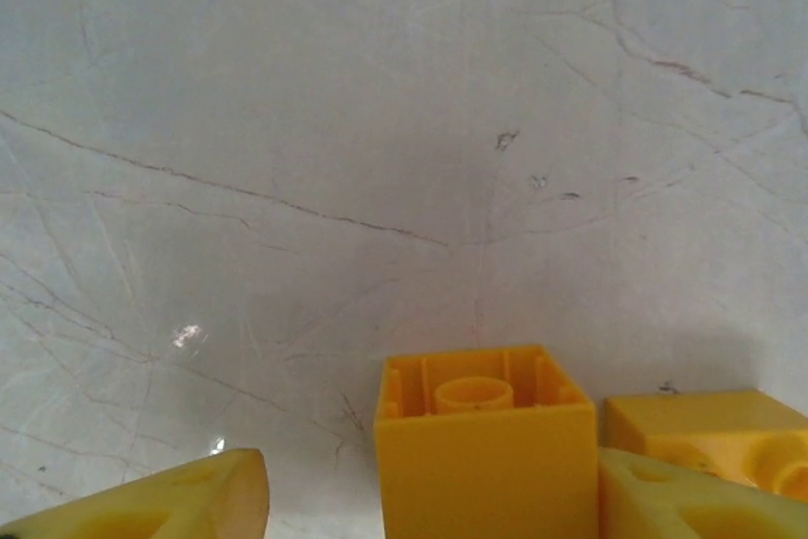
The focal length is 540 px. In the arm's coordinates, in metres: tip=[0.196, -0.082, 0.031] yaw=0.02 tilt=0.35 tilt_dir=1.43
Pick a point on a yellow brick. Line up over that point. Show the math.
Yellow brick: at (486, 471)
Going straight down, the gripper lands at: (420, 478)
Gap right in the picture ≈ 0.008 m
Gap up in the picture ≈ 0.009 m
Picture right, in the arm's axes = (cos(yaw), sin(yaw)) = (cos(0.02), sin(0.02)) = (1.000, 0.020)
Picture up, in the arm's axes = (-sin(yaw), cos(yaw)) = (-0.020, 1.000)
Move = gap right * picture right + gap up * picture up = 0.008 * (1.000, 0.020) + 0.009 * (-0.020, 1.000) = (0.008, 0.009) m
Target = tip + move = (0.196, -0.082) + (0.008, 0.009) = (0.204, -0.073) m
Distance to move = sqrt(0.008^2 + 0.009^2) = 0.012 m
Lined up before moving (within 0.02 m)? 0.012 < 0.02, so yes
